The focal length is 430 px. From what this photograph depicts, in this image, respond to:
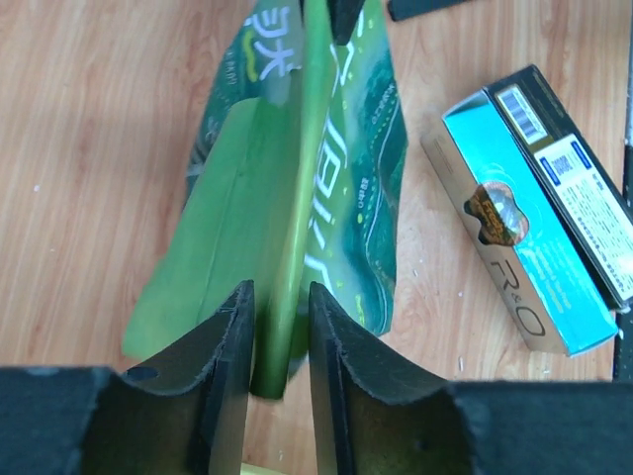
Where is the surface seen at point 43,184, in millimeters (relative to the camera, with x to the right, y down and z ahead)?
(-217, -42, 322)

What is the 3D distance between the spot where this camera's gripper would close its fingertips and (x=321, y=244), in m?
0.027

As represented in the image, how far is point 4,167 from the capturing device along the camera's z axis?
32.0 centimetres

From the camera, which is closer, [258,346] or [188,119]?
[258,346]

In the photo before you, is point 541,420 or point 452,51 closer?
point 541,420

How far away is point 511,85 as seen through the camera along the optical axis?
0.334 meters

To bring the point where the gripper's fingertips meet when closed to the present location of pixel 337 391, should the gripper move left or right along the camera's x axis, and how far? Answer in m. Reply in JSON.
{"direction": "right", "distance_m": 0.017}

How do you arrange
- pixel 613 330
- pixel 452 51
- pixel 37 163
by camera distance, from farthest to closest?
pixel 452 51, pixel 37 163, pixel 613 330

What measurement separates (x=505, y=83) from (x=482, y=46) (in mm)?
71

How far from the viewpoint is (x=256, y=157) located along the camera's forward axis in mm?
183

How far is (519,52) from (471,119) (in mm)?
121

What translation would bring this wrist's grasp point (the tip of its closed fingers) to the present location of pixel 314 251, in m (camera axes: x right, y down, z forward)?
(0.012, -0.014, 0.009)

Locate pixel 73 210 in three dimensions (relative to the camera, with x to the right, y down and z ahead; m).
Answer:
(-0.191, -0.021, 0.321)

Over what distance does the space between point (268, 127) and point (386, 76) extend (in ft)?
0.264

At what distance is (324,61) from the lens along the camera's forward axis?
0.489 feet

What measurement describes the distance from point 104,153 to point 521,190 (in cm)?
31.7

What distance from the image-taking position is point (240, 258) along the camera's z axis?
0.167 m

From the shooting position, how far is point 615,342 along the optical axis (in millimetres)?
353

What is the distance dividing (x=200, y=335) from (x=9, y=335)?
297 millimetres

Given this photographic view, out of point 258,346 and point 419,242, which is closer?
point 258,346

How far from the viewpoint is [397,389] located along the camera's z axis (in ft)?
0.219

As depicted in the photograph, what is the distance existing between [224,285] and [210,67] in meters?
0.251

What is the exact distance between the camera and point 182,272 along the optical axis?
0.177 meters

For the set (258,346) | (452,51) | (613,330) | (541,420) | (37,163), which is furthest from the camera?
(452,51)

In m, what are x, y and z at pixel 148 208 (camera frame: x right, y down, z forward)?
(-0.133, -0.023, 0.328)

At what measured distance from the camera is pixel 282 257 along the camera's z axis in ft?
0.435

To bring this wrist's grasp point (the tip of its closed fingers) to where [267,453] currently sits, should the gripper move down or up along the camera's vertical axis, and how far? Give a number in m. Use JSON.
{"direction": "down", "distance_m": 0.140}
